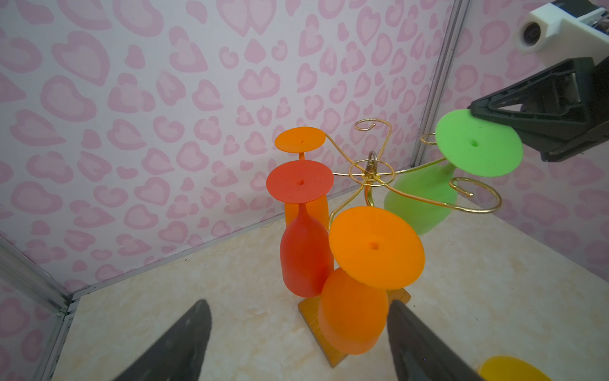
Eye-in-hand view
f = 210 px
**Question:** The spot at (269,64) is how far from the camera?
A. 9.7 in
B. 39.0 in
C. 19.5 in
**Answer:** C

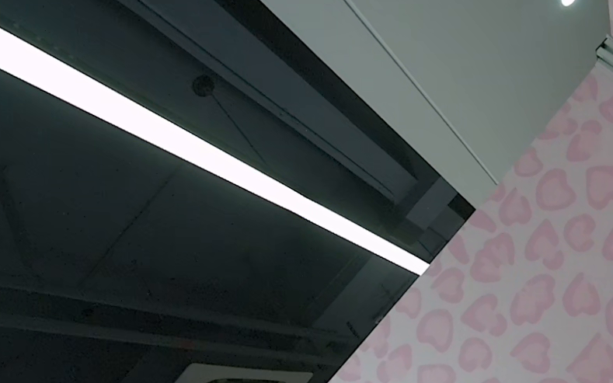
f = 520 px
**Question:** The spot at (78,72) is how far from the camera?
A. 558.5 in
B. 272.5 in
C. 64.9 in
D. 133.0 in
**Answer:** C

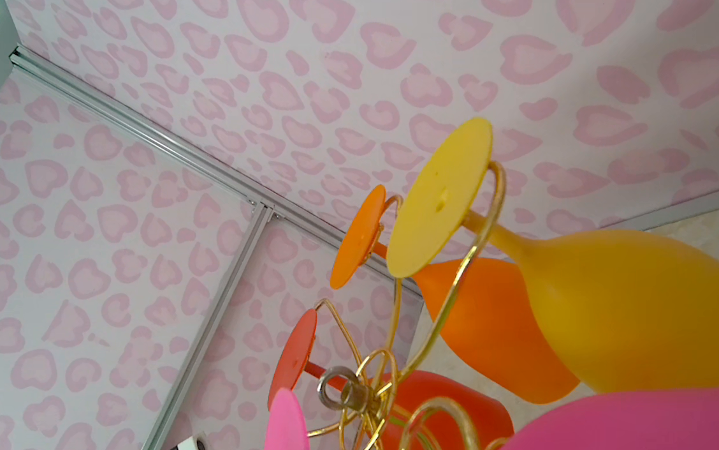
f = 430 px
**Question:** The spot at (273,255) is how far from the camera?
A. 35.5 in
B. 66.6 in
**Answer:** A

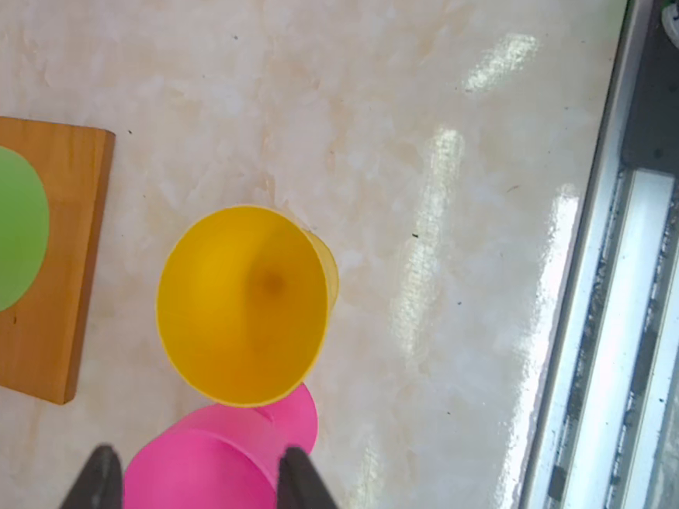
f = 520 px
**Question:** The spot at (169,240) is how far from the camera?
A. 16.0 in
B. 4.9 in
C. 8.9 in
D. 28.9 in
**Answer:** A

